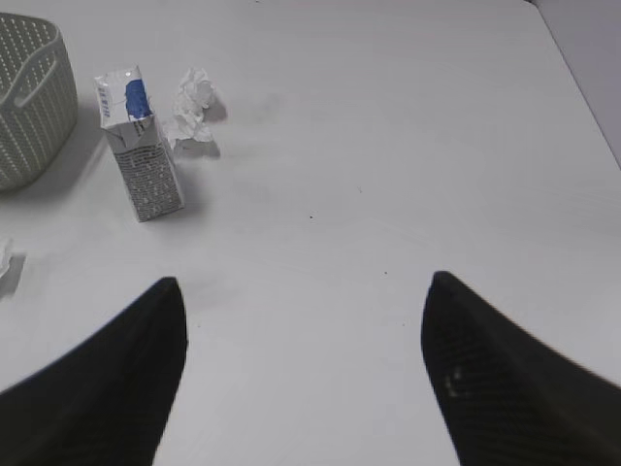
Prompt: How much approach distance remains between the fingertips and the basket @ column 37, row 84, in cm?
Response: 30.3cm more.

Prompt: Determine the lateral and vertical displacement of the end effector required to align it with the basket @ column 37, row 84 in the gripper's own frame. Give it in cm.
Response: Shift it 21.3cm left and 0.9cm up.

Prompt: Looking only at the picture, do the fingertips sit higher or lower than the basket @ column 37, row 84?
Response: In the picture, the fingertips appear lower than the basket @ column 37, row 84.

